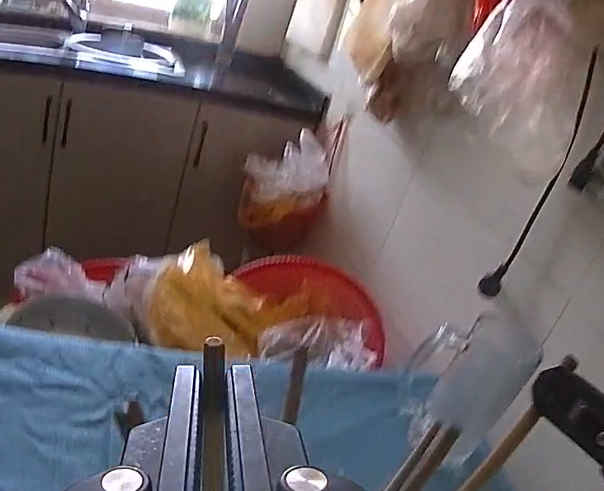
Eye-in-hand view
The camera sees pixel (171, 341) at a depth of 0.77 m.
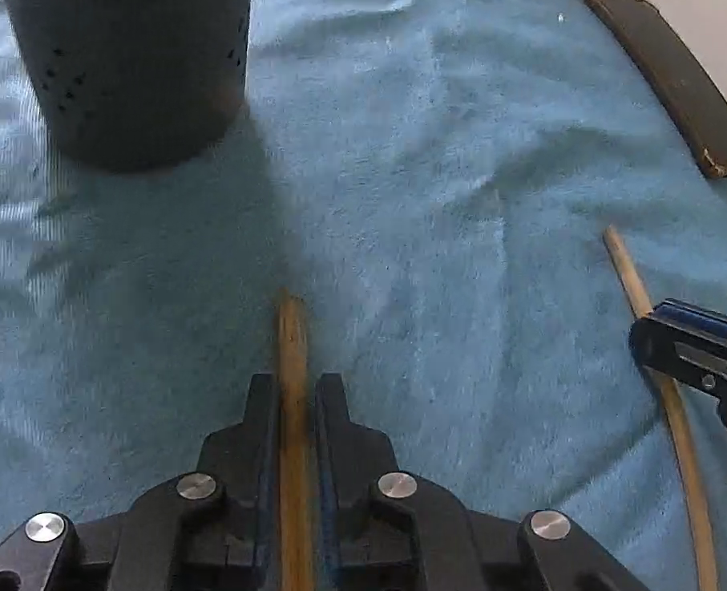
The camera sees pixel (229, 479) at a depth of 0.08 m.
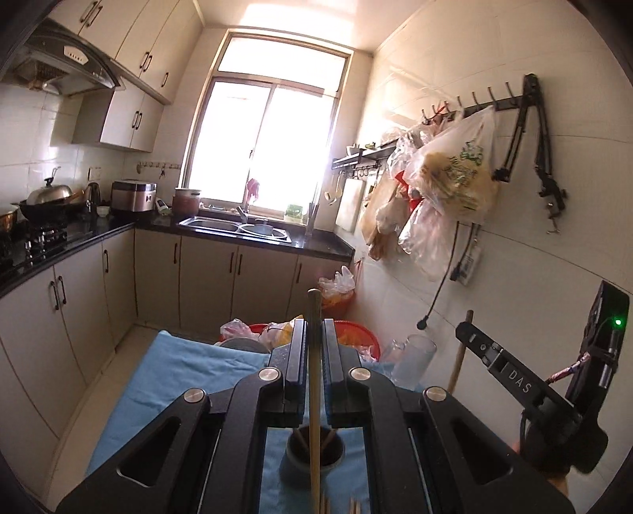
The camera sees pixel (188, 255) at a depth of 1.36 m.
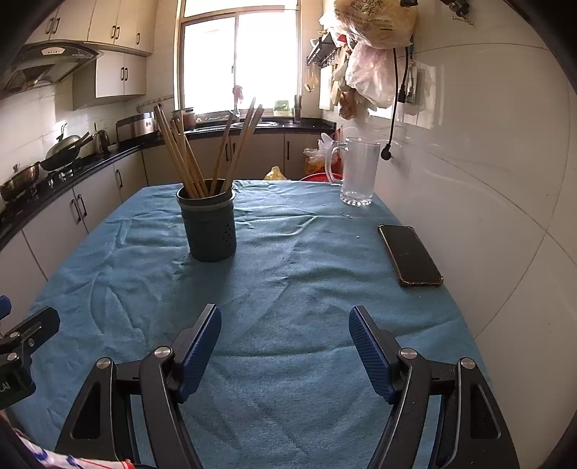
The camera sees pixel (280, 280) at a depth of 0.29 m.
